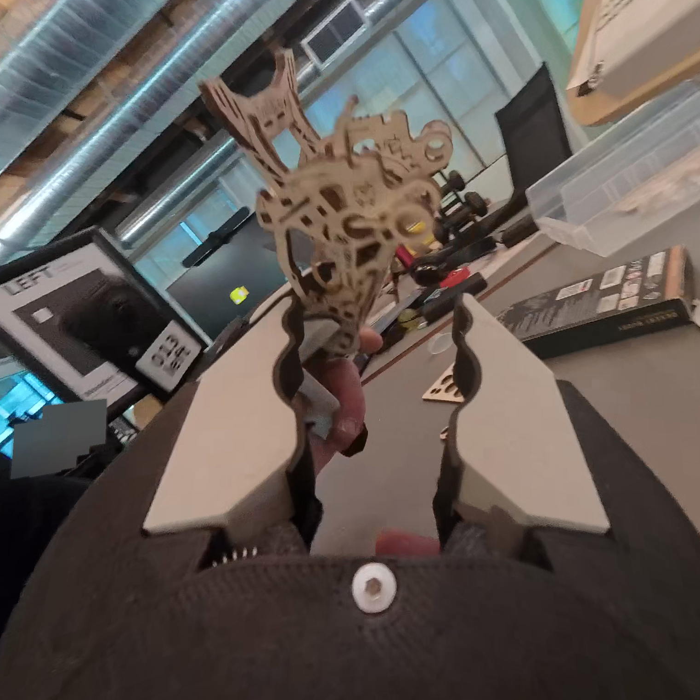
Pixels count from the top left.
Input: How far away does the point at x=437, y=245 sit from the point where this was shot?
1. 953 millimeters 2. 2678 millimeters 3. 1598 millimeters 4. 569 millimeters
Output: 3
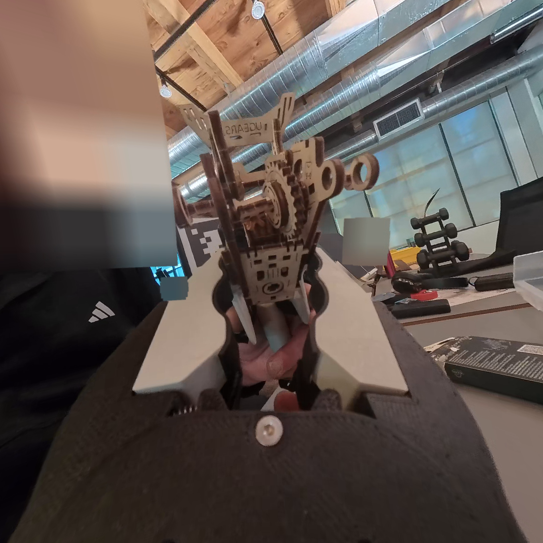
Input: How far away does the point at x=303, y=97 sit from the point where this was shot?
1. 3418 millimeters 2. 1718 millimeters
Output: 1
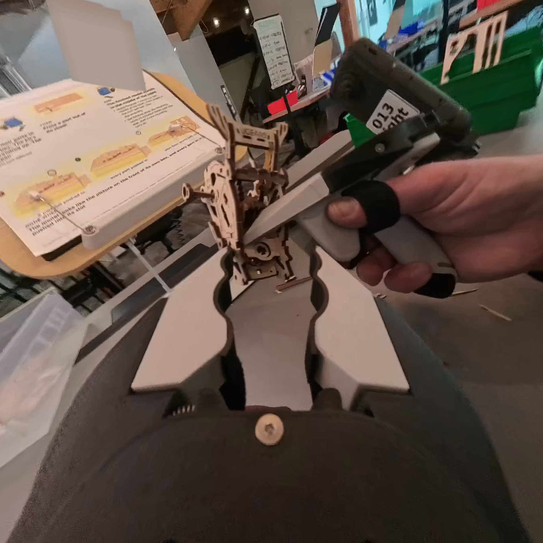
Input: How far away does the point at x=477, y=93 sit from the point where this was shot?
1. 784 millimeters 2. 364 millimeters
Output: 2
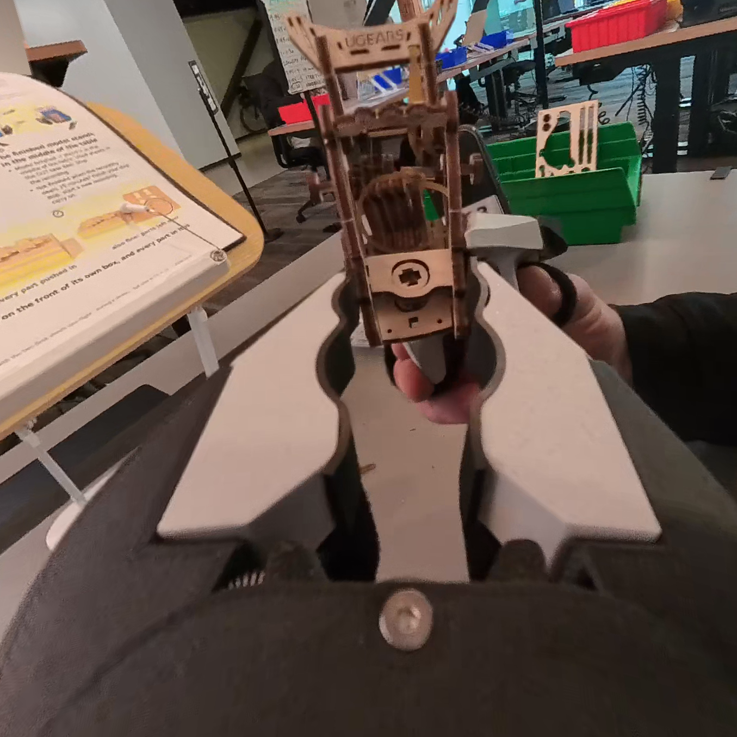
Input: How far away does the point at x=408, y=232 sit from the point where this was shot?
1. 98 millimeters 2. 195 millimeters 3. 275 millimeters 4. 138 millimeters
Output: 4
